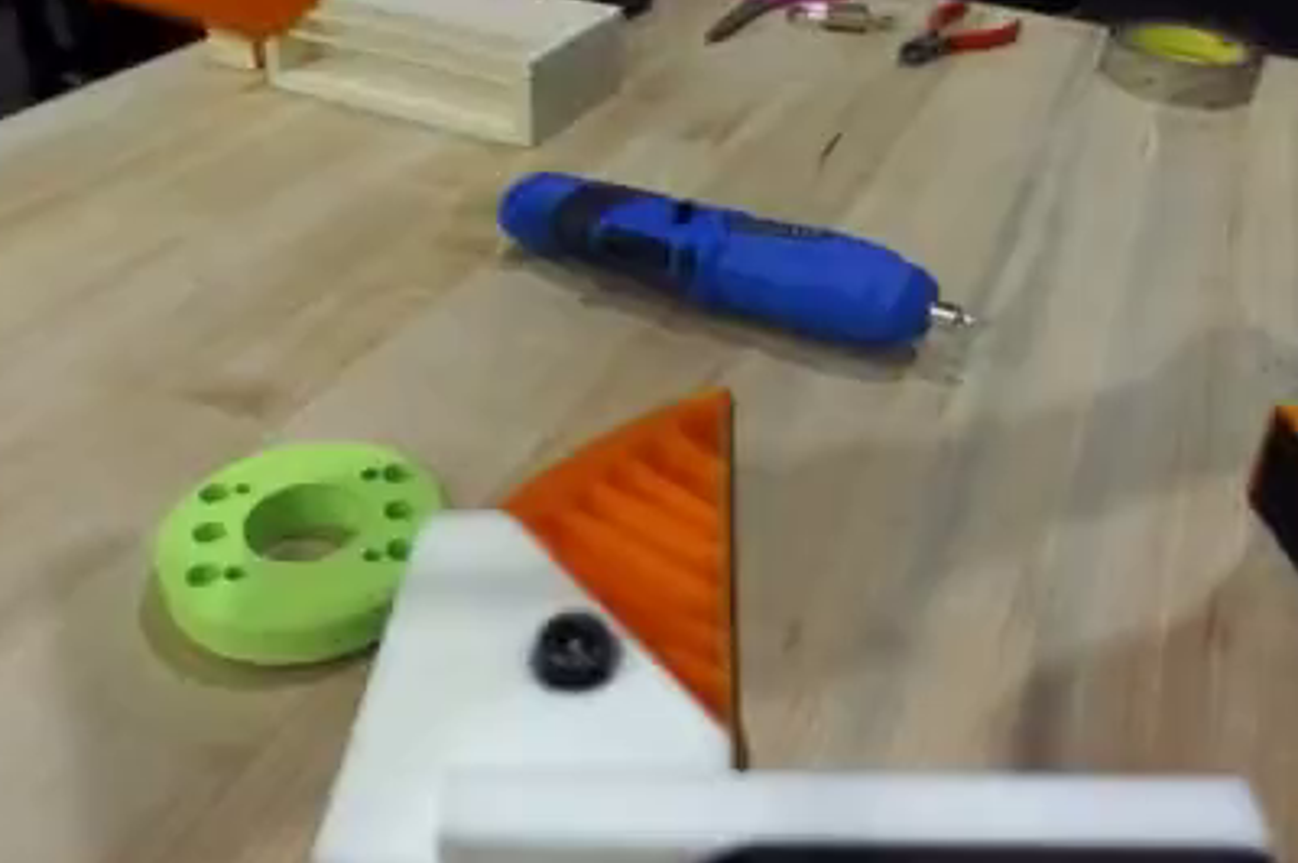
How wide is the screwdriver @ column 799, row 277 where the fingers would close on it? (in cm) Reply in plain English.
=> Approximately 4.4 cm.
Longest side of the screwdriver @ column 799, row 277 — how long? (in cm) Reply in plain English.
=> It's 22.6 cm long.
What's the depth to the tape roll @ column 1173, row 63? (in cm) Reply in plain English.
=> Looks like 78.4 cm.
